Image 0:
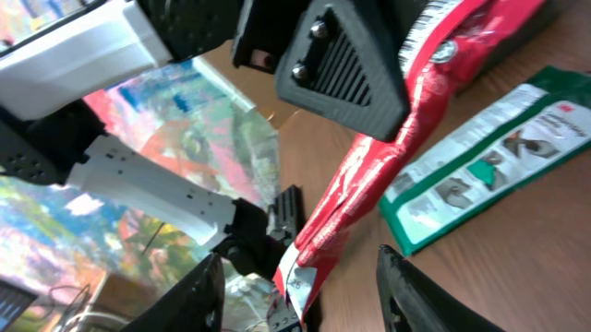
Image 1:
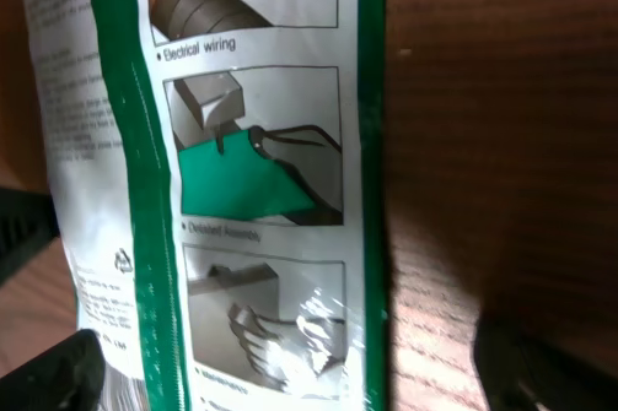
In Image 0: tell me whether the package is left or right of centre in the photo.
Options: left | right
right
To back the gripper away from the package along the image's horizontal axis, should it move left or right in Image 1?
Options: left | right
right
